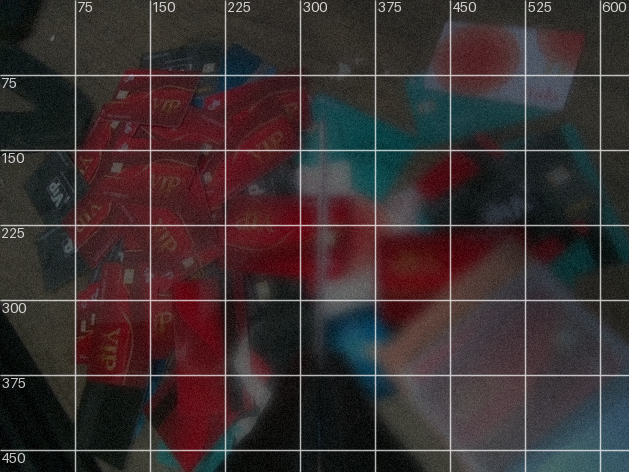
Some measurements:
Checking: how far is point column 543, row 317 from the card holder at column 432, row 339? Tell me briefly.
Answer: I'd say 0.057 metres.
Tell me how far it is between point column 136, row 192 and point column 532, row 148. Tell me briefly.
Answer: That's roughly 0.275 metres.
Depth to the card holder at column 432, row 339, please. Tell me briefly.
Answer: Around 0.216 metres.
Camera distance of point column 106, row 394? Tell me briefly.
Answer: I'd estimate 0.273 metres.
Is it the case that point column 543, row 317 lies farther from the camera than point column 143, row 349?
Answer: no
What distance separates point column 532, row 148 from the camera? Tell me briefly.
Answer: Roughly 0.228 metres from the viewpoint.
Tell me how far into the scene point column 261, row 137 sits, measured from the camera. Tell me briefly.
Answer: Depth: 0.277 metres.
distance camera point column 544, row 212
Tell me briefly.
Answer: Its depth is about 0.217 metres.
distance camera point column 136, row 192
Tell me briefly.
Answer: 0.292 metres.
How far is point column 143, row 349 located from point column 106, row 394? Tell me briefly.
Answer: Somewhere around 0.049 metres.
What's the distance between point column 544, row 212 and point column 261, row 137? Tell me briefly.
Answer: That's roughly 0.189 metres.
